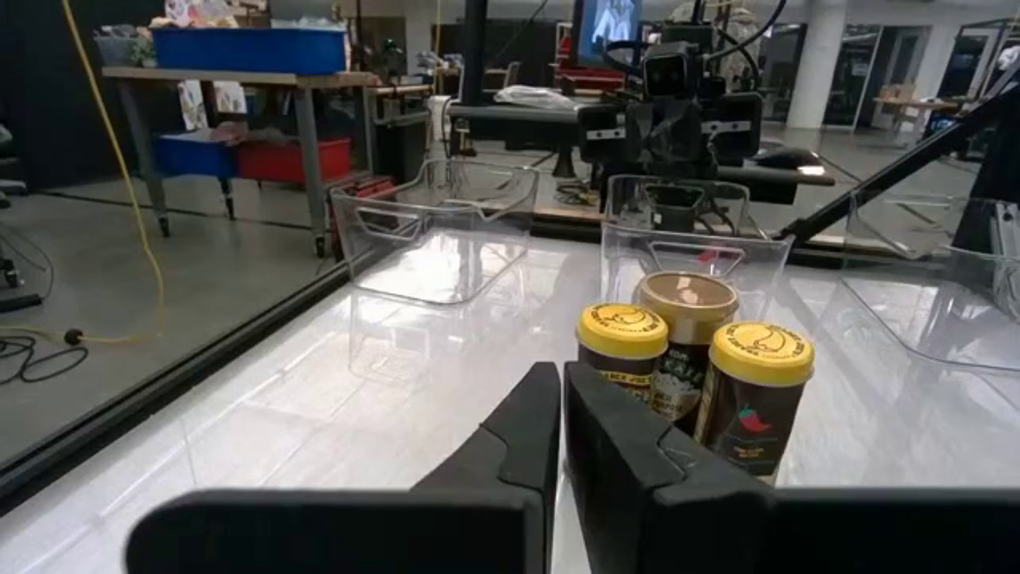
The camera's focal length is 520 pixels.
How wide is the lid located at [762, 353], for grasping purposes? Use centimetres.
4.8
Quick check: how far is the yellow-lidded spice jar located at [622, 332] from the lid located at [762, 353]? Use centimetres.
6.8
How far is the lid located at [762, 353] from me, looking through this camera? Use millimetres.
250
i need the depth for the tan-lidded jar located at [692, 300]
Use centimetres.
30.4
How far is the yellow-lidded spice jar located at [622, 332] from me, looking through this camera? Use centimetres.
26.5
